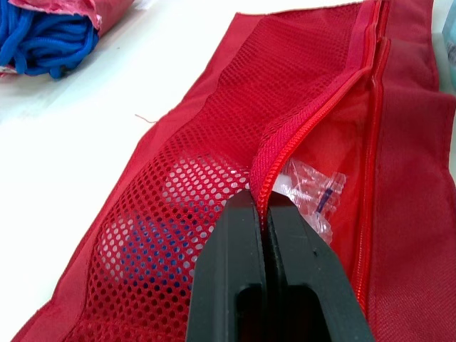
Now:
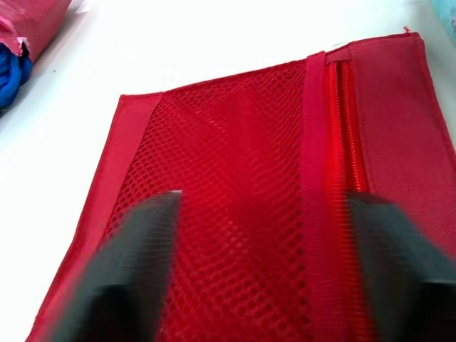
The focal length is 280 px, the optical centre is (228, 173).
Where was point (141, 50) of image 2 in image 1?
[202, 42]
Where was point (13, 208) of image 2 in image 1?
[89, 138]
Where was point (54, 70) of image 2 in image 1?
[118, 47]
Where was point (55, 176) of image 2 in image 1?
[127, 119]
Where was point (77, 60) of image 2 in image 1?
[140, 43]
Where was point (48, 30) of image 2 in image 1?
[116, 16]
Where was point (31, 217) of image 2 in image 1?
[107, 145]
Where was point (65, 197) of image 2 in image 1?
[138, 134]
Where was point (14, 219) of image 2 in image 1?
[90, 145]
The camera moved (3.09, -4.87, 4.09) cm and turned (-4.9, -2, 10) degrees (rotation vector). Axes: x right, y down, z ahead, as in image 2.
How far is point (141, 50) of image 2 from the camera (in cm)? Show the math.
Match in image 1: (202, 42)
Lens distortion: small
With the camera's turn undone = (202, 42) rotated by (4.9, 2, -10) degrees = (185, 18)
Parallax in x = 185 − 141 = 44 px
Pixels from centre = 185 − 228 = -43 px
Depth = (focal length × move right − pixels from centre × move ahead) / parallax = (280 × 3.09 − (-43) × 4.09) / 44 = (865.2 − (-175.87)) / 44 = 1041.07 / 44 = 23.7 cm
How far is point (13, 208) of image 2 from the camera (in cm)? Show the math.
Match in image 1: (89, 138)
Lens distortion: small
With the camera's turn undone = (89, 138) rotated by (4.9, 2, -10) degrees = (94, 138)
Parallax in x = 94 − 13 = 81 px
Pixels from centre = 94 − 228 = -134 px
Depth = (focal length × move right − pixels from centre × move ahead) / parallax = (280 × 3.09 − (-134) × 4.09) / 81 = (865.2 − (-548.06)) / 81 = 1413.26 / 81 = 17.4 cm
